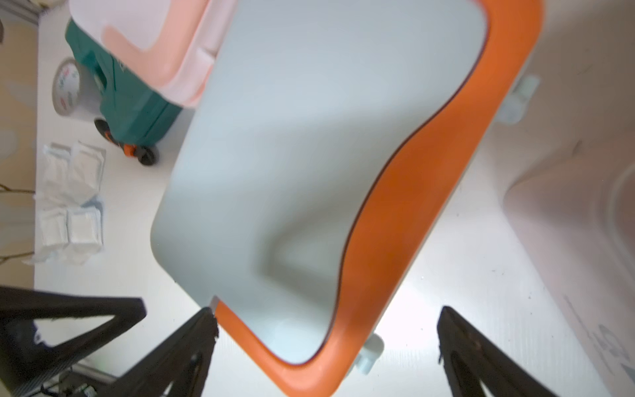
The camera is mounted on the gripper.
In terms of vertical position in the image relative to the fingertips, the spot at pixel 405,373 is further down.
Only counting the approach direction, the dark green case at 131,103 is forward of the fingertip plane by 26.4cm.
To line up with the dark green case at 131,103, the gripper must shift left.
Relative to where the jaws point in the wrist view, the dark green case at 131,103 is 5.7cm up.
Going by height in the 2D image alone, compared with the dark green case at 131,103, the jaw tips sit lower.
